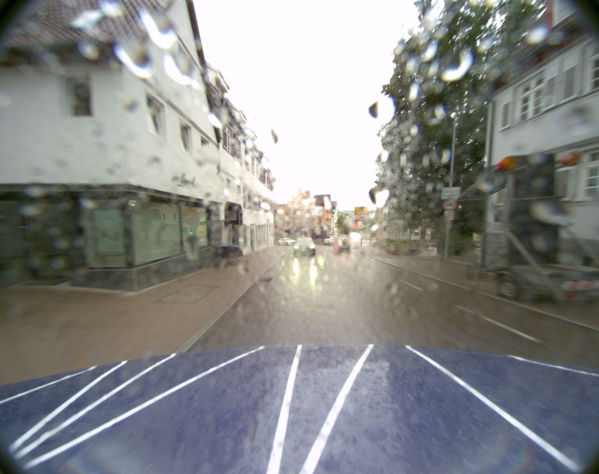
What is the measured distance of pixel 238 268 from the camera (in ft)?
34.7

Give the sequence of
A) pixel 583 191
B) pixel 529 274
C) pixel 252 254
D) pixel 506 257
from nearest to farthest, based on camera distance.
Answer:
pixel 529 274, pixel 506 257, pixel 583 191, pixel 252 254

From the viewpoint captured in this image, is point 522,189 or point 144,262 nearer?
point 522,189

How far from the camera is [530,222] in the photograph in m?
5.19

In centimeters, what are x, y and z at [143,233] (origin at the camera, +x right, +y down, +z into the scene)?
(-452, -17, 605)

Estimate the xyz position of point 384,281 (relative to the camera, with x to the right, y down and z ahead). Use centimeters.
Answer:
(301, 150, 752)

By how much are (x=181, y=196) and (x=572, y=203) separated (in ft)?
40.2

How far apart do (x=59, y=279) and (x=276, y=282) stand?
6.55 m

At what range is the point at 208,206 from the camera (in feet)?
29.5

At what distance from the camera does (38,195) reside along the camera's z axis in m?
4.72

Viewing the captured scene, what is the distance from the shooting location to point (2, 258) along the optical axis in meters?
7.66

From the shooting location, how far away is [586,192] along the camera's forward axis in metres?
5.93

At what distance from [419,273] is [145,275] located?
33.0ft

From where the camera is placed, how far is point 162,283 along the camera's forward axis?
21.2ft

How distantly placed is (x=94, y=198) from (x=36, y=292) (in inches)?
112

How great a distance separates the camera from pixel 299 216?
5691 cm

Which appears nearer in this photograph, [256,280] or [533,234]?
[533,234]

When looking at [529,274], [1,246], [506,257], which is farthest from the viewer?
[1,246]

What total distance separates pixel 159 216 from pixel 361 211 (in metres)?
31.0

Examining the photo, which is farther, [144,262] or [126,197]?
[144,262]

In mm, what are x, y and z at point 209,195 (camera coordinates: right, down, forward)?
(-4176, -1988, 9608)

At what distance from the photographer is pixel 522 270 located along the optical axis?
5.26 m

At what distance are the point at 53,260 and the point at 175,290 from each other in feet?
20.5
